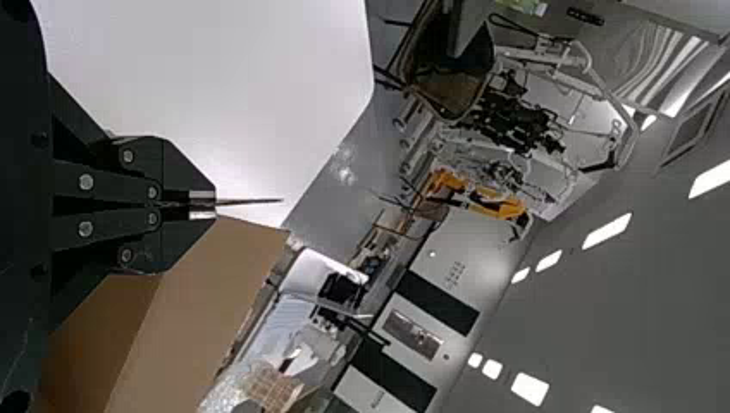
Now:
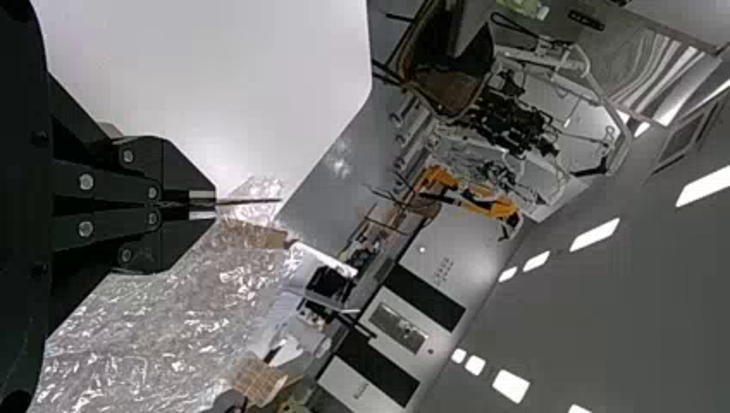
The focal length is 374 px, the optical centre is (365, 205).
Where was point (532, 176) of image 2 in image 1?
[539, 174]
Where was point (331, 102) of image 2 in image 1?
[334, 104]
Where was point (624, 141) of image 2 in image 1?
[631, 135]
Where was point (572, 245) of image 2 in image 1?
[584, 243]
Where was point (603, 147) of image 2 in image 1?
[610, 141]
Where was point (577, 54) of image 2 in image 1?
[578, 50]
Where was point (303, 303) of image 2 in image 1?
[316, 311]
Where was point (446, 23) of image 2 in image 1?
[445, 24]
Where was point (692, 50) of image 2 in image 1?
[696, 40]
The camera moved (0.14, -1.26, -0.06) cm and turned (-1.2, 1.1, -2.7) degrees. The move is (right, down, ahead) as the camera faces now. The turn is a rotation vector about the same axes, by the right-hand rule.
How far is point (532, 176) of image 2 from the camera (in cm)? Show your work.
Same point in image 1: (539, 174)
Lens distortion: small
Without the rotation = (539, 174) rotated by (1.2, -1.1, 2.7) degrees = (532, 174)
Shift in y = 174 - 176 = -2 px, too small to triangulate
Depth ≈ 638.7 cm
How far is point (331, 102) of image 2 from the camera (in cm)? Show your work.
Same point in image 1: (334, 104)
Lens distortion: small
Without the rotation = (334, 104) rotated by (1.2, -1.1, 2.7) degrees = (332, 94)
Shift in y = 94 - 102 = -8 px, too small to triangulate
Depth ≈ 60.2 cm
